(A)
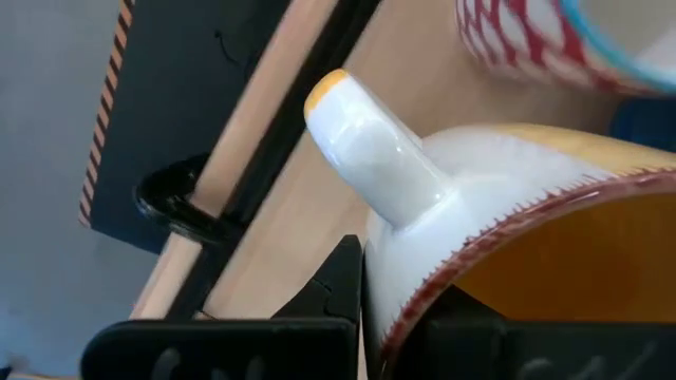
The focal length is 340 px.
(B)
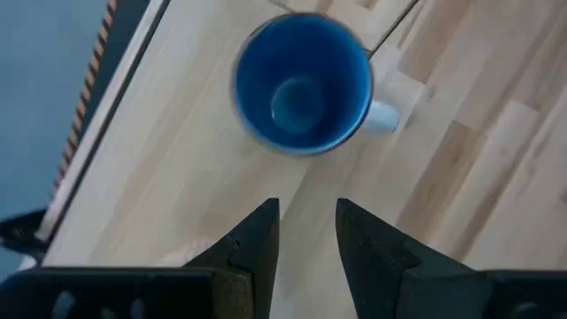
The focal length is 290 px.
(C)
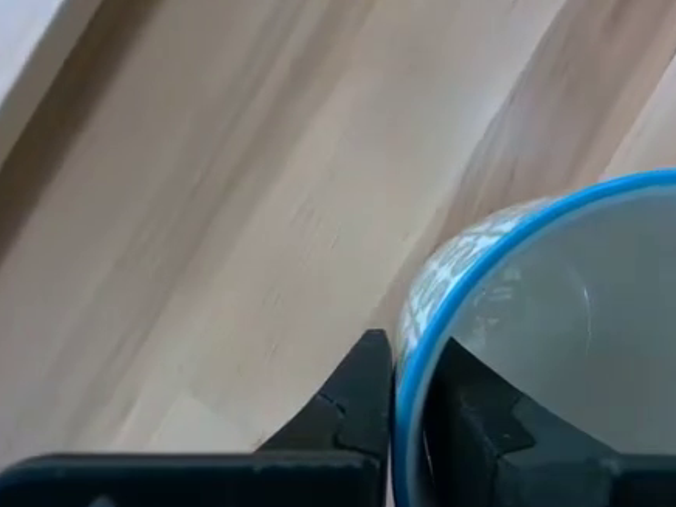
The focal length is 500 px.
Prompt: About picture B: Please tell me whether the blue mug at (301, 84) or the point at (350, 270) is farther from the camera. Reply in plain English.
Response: Measured from the camera, the farther of the blue mug at (301, 84) and the point at (350, 270) is the blue mug at (301, 84).

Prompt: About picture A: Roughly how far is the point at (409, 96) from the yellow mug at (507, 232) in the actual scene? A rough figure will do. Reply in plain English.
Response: From the point at (409, 96) to the yellow mug at (507, 232) it is 129 mm.

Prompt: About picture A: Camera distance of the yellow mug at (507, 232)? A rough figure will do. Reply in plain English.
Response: The camera sees the yellow mug at (507, 232) at a depth of 58 mm.

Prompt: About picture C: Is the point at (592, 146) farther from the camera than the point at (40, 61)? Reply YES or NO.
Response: YES.

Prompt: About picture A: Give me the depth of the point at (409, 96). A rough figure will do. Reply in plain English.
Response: In camera coordinates, the point at (409, 96) has a depth of 174 mm.

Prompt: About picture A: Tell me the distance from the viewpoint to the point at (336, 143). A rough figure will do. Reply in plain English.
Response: Seen from the camera, the point at (336, 143) lies at a depth of 69 mm.

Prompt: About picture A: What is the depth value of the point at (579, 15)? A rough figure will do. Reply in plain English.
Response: The depth at the point at (579, 15) is 73 mm.

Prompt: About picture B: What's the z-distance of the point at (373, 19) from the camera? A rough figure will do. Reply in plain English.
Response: Seen from the camera, the point at (373, 19) lies at a depth of 311 mm.

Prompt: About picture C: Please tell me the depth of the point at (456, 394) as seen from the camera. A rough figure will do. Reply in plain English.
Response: The distance from the camera to the point at (456, 394) comes out to 74 mm.

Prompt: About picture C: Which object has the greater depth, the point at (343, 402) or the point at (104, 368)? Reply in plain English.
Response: Of the point at (343, 402) and the point at (104, 368), the one sitting further away is the point at (104, 368).

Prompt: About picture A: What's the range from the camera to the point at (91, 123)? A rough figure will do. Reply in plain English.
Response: The point at (91, 123) lies at roughly 1086 mm from the camera.

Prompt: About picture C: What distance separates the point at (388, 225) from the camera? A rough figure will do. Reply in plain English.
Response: The distance from the camera to the point at (388, 225) comes out to 176 mm.

